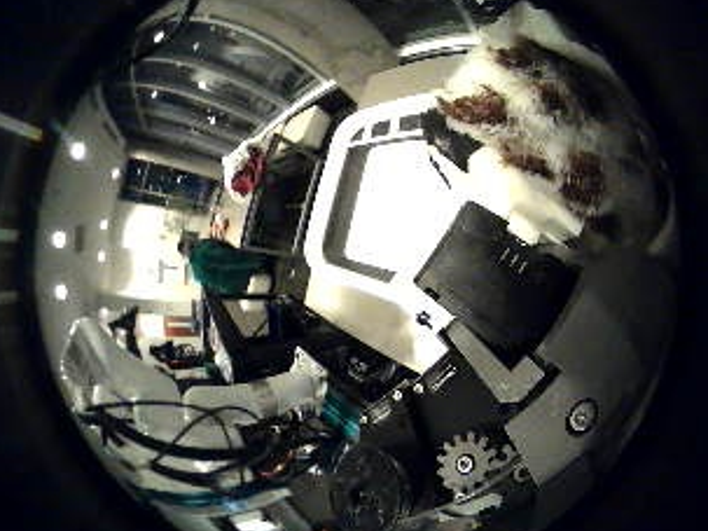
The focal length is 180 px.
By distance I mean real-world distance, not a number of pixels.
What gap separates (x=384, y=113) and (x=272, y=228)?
7.634 ft

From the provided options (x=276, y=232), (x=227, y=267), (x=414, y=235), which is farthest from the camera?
(x=276, y=232)

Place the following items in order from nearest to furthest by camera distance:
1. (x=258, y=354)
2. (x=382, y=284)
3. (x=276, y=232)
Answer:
1. (x=382, y=284)
2. (x=258, y=354)
3. (x=276, y=232)

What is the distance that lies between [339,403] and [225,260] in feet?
6.384

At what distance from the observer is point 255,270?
6.339 feet

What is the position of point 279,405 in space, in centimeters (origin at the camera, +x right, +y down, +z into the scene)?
(-17.8, 33.2, 32.5)

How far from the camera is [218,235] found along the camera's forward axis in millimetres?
1763

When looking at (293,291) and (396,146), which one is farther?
(293,291)

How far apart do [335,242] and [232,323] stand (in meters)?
0.723

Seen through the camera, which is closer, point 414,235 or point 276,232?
point 414,235

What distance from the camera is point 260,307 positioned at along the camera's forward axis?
198.0 cm

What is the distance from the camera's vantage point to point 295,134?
1576 millimetres

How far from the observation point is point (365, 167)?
423 mm

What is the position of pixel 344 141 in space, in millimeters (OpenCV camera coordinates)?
(-23, -296, 364)

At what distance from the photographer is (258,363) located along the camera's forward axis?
0.541 metres

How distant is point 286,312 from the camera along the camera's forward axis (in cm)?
131.6

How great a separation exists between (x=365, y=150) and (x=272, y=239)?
2.120 m

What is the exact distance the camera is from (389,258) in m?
0.372

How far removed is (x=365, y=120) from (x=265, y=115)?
12.874 feet

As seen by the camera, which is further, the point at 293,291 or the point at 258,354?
the point at 293,291

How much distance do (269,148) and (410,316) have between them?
150.1 cm

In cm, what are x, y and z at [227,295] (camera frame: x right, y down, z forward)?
(-91.5, 22.3, 109.6)

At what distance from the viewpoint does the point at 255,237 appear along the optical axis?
8.152 feet
